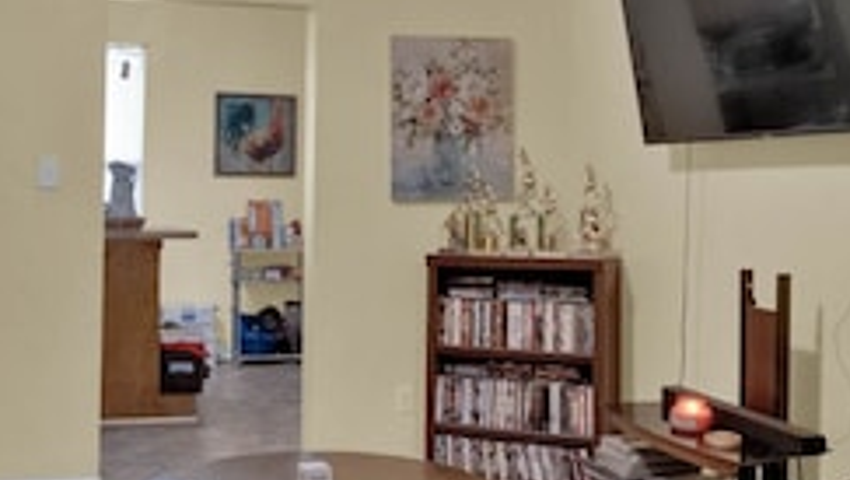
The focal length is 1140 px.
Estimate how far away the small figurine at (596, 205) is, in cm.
473.8
